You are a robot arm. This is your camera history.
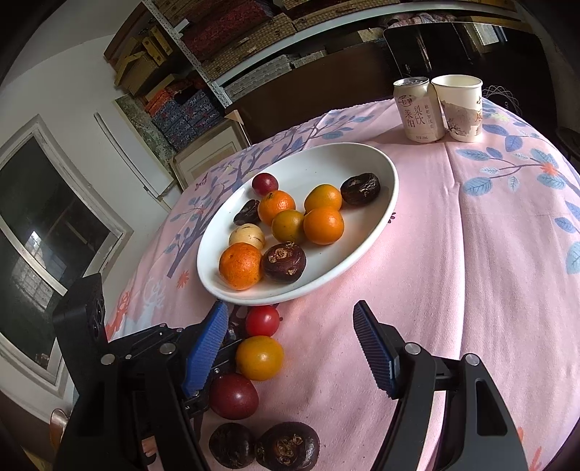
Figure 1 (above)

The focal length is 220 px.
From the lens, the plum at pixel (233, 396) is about 5.1 inches away.
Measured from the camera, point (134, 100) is 40.8 inches away.
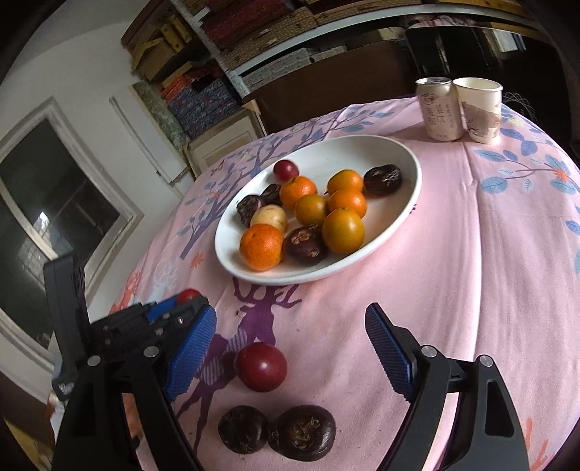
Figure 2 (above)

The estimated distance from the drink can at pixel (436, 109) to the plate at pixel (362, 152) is 5.1 inches.
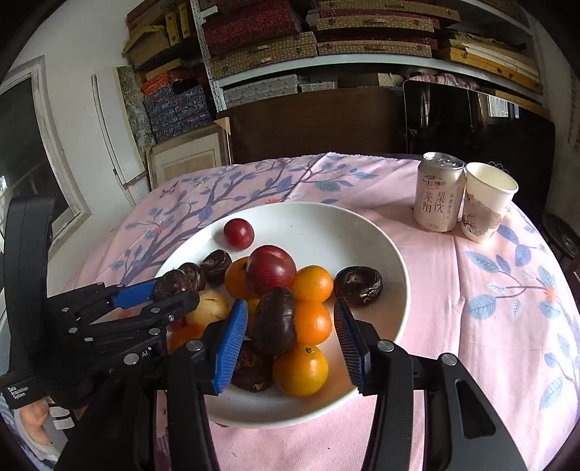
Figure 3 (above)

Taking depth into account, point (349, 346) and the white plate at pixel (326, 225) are 7.5 inches apart.
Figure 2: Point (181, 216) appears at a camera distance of 19.2 inches.
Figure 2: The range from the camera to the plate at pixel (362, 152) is 11.1 inches.
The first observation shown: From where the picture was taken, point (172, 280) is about 13.4 inches away.
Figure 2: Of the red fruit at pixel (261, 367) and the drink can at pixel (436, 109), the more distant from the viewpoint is the drink can.
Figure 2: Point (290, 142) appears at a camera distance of 18.3 inches.
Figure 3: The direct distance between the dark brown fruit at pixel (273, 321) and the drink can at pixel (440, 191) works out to 8.8 inches.
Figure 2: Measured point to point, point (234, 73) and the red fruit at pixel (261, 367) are 52.7 inches apart.
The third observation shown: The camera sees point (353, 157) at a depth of 17.4 inches.
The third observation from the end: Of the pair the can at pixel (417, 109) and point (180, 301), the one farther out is point (180, 301).
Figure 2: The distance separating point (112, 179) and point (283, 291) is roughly 54.1 inches.
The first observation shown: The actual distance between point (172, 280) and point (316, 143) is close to 14.2 inches.
